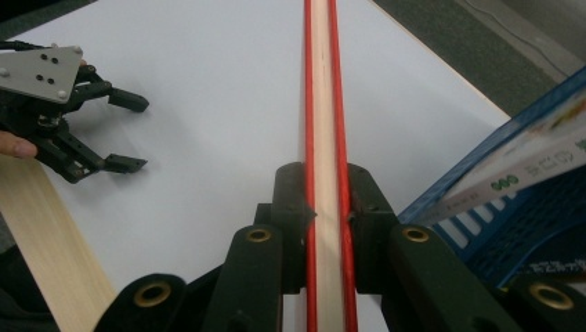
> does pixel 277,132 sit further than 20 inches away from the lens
No.
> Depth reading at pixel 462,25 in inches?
54.6
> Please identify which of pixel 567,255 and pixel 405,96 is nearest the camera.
pixel 567,255
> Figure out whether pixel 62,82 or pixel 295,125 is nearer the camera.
pixel 62,82
